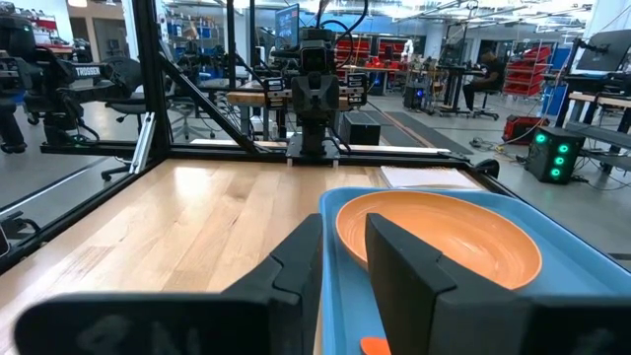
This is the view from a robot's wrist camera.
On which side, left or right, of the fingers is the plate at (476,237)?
right
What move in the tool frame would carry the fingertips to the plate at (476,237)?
right by 21.8 cm, down by 18.0 cm, forward by 29.4 cm
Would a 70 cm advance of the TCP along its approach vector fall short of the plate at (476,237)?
no
